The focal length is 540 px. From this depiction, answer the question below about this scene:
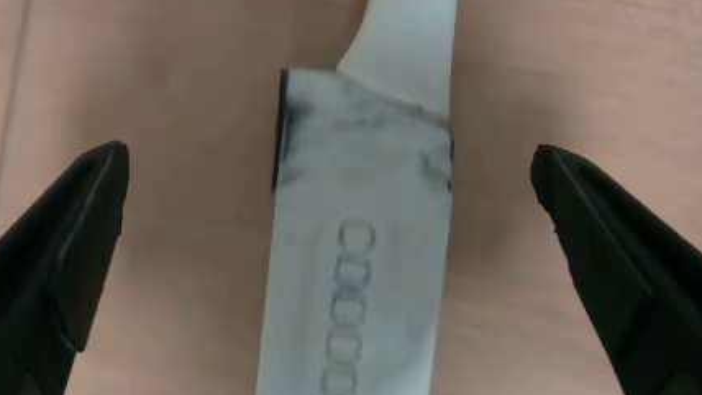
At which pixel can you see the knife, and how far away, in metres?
[366,272], 0.138 metres

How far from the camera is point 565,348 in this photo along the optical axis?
16.0 centimetres

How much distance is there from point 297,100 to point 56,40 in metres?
0.073

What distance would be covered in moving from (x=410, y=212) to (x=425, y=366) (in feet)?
0.134

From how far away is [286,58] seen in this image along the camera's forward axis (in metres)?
0.151

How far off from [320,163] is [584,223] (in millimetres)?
61

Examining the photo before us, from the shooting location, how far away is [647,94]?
0.543ft

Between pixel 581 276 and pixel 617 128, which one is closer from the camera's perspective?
pixel 581 276

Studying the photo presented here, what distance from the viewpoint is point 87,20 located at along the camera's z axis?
144 mm

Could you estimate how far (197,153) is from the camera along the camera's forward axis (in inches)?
5.79

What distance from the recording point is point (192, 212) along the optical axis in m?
0.146

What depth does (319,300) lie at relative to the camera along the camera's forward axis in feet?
0.449

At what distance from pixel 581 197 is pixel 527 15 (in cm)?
7.3

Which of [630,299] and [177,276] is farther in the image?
[177,276]

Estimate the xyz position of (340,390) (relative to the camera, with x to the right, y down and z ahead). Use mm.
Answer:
(-3, 49, 138)

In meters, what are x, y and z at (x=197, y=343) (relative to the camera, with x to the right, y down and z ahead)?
(-0.042, 0.040, 0.145)

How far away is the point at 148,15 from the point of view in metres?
0.146
